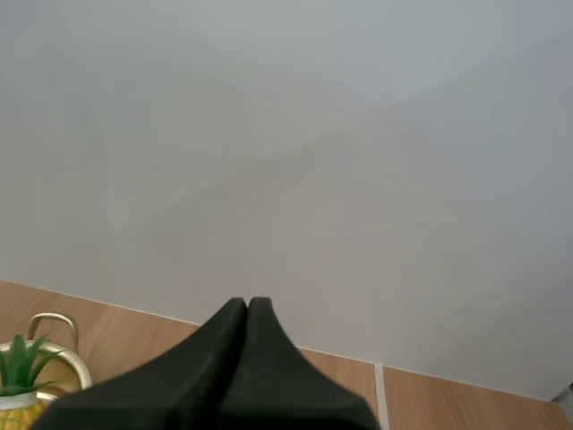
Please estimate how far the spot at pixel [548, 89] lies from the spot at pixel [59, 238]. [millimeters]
556 millimeters.
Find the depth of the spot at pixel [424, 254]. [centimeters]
37.8 centimeters.
